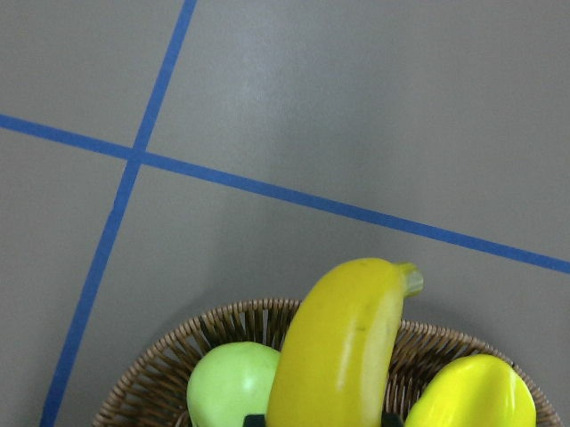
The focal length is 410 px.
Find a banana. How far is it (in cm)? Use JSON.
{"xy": [331, 375], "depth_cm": 13.6}
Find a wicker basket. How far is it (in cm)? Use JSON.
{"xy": [147, 398], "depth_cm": 25.0}
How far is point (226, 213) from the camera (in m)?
0.31
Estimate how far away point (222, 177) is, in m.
0.31
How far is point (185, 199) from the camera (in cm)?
30.5
